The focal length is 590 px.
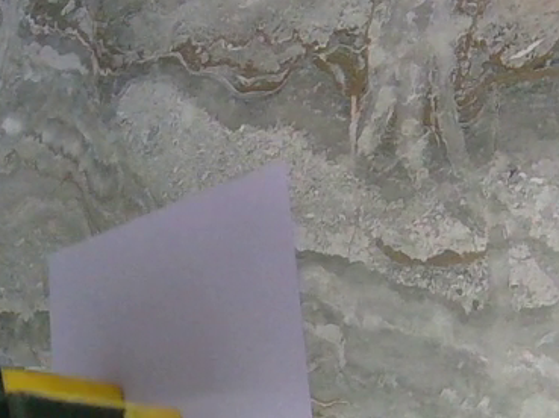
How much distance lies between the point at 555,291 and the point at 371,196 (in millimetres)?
72

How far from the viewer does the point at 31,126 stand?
0.41 metres

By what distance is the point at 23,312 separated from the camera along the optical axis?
1.258 ft

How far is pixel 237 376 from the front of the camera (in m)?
0.25

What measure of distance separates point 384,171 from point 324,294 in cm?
5.1

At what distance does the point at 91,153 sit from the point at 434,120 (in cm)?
21.8

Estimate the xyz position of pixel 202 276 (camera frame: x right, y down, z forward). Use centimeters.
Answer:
(-3.6, 3.2, 27.4)

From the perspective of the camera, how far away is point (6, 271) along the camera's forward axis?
0.41m

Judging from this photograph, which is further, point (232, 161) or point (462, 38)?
point (232, 161)

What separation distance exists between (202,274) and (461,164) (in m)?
0.13

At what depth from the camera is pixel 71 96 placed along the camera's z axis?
1.231 ft

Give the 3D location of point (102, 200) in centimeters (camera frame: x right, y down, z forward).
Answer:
(-10.2, -0.5, 33.8)

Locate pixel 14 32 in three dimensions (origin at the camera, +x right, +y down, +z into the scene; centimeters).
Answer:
(-19.8, -13.1, 44.6)

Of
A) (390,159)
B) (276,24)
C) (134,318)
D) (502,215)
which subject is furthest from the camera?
(134,318)

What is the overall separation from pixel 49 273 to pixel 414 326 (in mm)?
254

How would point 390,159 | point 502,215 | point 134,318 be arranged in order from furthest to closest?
1. point 134,318
2. point 390,159
3. point 502,215

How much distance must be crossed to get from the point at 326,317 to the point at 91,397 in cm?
14.2

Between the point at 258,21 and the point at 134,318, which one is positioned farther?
the point at 134,318

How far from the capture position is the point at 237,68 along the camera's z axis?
0.28 meters

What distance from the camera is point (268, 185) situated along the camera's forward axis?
0.25 meters

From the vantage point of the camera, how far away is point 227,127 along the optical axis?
27.6cm

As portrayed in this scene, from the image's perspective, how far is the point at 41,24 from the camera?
0.42 metres

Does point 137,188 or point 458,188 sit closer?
point 458,188
